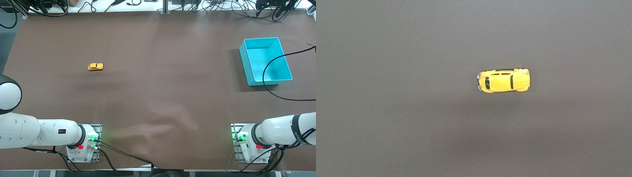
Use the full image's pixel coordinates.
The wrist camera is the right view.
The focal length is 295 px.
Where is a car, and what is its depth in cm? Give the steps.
Location: (504, 82)
Endpoints: (477, 82), (529, 79)
Size in the image = √((529 - 477)² + (82 - 79)²) = 52 px
Physical size ≈ 10.7 cm
Depth = focal length · physical size / size in the image = 295 · 10.7 / 52 = 60.7 cm
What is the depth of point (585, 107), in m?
0.640
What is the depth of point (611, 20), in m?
0.600
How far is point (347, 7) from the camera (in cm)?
59.8
